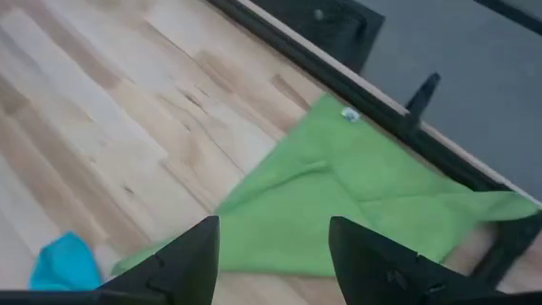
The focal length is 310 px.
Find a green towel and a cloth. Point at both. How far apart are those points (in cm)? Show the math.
Green towel: pixel (336, 171), depth ≈ 40.1 cm
Cloth: pixel (66, 272), depth ≈ 38.2 cm
Offset across the image ≈ 36.1 cm
Depth offset = 40.1 − 38.2 = 1.9 cm
Total distance = √(offset across the image² + depth offset²) = √(36.1² + 1.9²) = 36.1 cm
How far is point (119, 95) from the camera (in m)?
0.47
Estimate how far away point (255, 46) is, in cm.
47.9
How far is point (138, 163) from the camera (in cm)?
43.3
